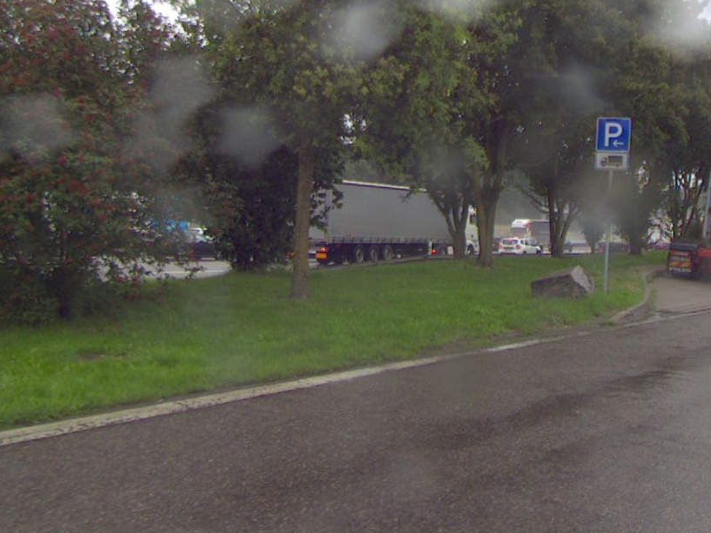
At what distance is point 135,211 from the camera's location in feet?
35.9

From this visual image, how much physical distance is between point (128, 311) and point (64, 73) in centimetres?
311

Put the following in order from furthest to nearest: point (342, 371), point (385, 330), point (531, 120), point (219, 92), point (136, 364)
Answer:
point (531, 120)
point (219, 92)
point (385, 330)
point (342, 371)
point (136, 364)

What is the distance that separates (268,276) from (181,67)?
414 centimetres

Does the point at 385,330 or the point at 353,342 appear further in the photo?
the point at 385,330

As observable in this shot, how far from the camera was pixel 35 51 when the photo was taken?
10509mm

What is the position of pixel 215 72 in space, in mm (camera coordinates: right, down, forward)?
(-2436, -3246, 14715)

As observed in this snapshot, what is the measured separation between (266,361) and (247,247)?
9056 millimetres

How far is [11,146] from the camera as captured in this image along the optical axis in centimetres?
996

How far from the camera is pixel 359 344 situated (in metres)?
9.22

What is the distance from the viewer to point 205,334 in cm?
969

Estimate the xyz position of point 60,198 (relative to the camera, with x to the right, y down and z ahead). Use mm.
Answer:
(-3472, -771, 10030)

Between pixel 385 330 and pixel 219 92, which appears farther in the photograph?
pixel 219 92

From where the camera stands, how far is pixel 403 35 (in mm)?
11558

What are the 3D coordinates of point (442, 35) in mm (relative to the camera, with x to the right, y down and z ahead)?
(1115, -2855, 10829)

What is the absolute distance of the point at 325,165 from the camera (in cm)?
1742

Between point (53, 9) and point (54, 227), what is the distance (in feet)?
8.90

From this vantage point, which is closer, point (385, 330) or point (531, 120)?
point (385, 330)

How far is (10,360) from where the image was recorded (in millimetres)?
7830

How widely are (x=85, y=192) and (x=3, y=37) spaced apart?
8.46ft

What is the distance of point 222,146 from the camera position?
16667 millimetres

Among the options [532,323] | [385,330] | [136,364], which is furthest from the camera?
[532,323]

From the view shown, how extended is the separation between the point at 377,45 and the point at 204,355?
18.0ft
